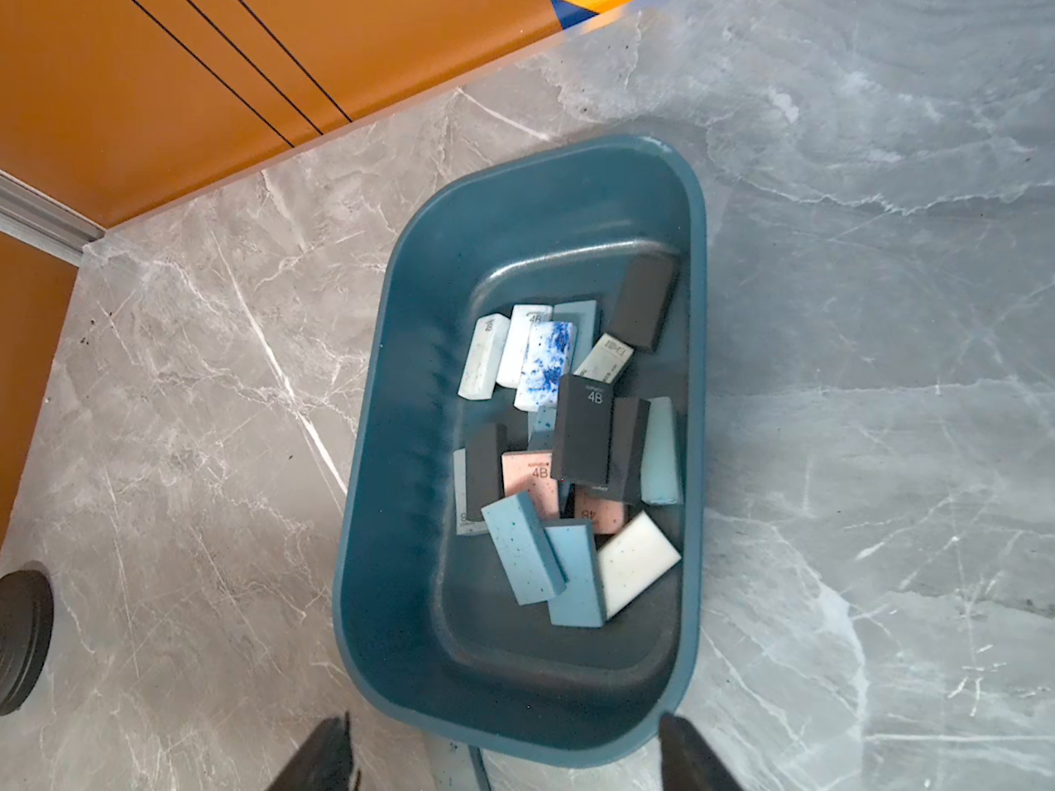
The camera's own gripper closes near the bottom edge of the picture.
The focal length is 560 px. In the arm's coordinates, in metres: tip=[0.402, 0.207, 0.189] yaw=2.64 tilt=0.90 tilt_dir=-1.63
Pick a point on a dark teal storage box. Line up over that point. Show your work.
Dark teal storage box: at (390, 497)
Spot straight below the gripper: (698, 681)
Error right in the image ≈ -0.137 m
Error up in the image ≈ 0.080 m
Image right, in the arm's axes = (cos(yaw), sin(yaw)) = (cos(2.64), sin(2.64)) = (-0.877, 0.481)
Image up, in the arm's axes = (-sin(yaw), cos(yaw)) = (-0.481, -0.877)
Move = error right × image right + error up × image up = -0.137 × (-0.877, 0.481) + 0.080 × (-0.481, -0.877) = (0.082, -0.136) m
New position = tip + move = (0.402, 0.207) + (0.082, -0.136) = (0.484, 0.071) m
Length of the move = √(0.082² + (-0.136)²) = 0.159 m
Lined up before the move (within 0.02 m)? 0.159 ≥ 0.02, so no
